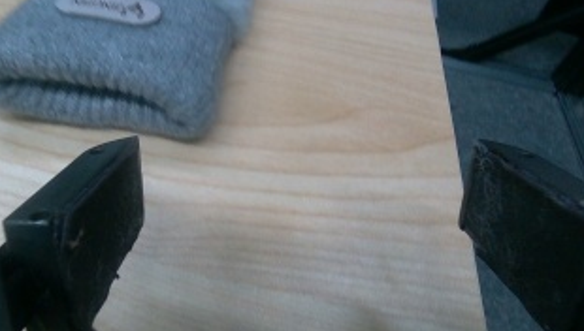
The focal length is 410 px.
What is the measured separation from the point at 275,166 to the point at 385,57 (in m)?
0.090

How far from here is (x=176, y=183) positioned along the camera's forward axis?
140mm

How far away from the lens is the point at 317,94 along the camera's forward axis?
7.00 inches

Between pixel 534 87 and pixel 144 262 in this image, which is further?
pixel 534 87

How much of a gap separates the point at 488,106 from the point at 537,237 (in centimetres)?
118.4

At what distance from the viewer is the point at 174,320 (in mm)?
112

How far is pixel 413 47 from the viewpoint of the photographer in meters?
0.211

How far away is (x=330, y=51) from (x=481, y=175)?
0.124 m

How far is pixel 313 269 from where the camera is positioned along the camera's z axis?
0.128 metres

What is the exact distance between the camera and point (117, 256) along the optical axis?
80 millimetres

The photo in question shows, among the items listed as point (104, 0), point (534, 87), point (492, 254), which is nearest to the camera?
point (492, 254)

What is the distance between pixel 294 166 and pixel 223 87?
0.049m

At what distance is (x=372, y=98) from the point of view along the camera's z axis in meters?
0.181

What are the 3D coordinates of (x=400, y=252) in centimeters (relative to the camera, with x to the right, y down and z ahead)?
(3.5, 2.8, 13.7)

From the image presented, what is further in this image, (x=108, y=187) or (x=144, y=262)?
(x=144, y=262)

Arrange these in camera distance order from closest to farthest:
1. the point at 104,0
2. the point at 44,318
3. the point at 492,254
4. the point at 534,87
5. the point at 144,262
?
the point at 44,318
the point at 492,254
the point at 144,262
the point at 104,0
the point at 534,87

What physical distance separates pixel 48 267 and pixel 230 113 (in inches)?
4.31

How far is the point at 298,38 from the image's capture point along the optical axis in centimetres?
20.2

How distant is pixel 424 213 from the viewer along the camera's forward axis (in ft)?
0.487

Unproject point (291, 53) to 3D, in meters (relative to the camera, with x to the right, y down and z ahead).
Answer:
(-0.001, -0.054, 0.193)

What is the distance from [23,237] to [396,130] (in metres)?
0.142

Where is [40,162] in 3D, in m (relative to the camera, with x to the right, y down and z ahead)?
(-0.087, -0.001, 0.136)
